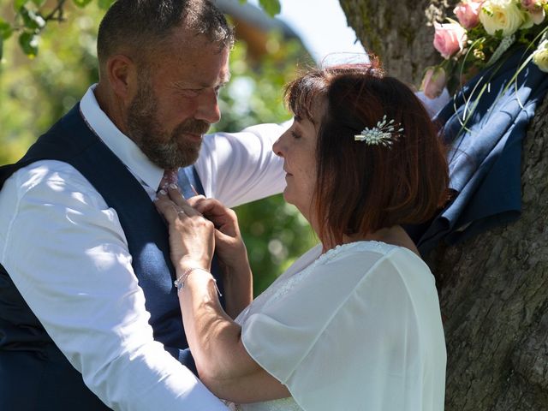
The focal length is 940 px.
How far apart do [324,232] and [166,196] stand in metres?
0.57

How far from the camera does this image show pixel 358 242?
2.57m

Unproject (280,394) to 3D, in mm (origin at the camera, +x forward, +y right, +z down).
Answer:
(2559, 17, 512)

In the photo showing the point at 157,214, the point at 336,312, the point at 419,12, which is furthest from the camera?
the point at 419,12

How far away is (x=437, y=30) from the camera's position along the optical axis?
3.22m

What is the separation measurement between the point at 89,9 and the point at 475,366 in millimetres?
9363

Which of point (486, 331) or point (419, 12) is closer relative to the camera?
point (486, 331)

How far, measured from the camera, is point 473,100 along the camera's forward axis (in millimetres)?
3100

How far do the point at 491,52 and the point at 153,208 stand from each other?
1.23m

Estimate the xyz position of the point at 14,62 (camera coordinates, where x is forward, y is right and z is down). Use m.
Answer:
(18.25, -5.01, -2.76)

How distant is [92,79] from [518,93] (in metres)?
7.59

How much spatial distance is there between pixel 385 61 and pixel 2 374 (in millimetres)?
1930

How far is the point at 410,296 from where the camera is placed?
97.3 inches

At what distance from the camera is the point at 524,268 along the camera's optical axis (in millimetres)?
2787

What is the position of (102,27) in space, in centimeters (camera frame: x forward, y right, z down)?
(311, -57, -59)

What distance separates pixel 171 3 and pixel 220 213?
2.28ft

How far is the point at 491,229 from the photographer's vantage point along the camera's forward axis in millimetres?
2875

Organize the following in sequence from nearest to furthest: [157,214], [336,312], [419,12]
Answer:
1. [336,312]
2. [157,214]
3. [419,12]

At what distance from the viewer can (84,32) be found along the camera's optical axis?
10.8m

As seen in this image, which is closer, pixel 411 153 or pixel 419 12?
pixel 411 153

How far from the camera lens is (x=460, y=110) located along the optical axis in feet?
10.2

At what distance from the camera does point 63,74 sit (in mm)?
11039
